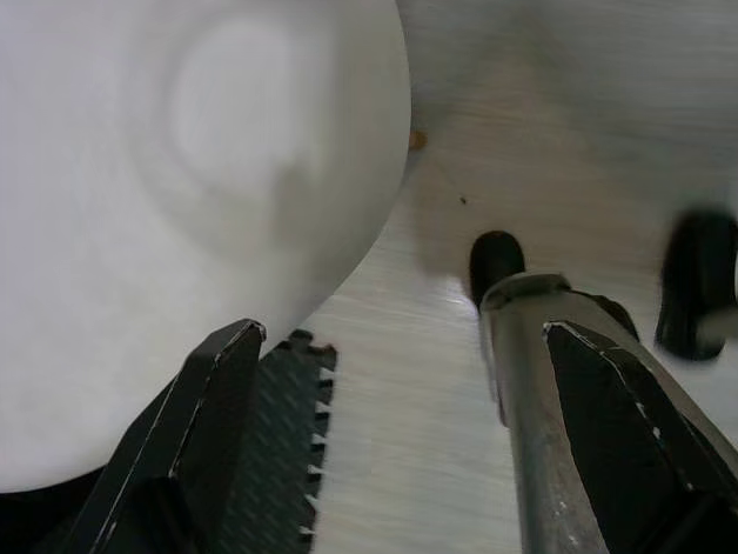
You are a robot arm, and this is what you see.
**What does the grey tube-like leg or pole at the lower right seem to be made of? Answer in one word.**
Metal

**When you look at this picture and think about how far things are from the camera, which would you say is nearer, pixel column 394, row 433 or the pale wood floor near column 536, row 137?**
The pale wood floor near column 536, row 137

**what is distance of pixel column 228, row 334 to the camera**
98 mm

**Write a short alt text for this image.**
A robot gripper points down at a pale floor beside a curved white surface, a grey tube-like leg and a dark interlocking mat.

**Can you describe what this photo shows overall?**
The camera looks down past two dark gripper fingers at a pale floor with a wood-like grain. A large, smooth white surface with a curved edge fills the upper left, and a greyish tube-like leg or pole is at the lower right. A dark textured mat with an interlocking edge lies at the bottom, and a blurry black object sits on the right.

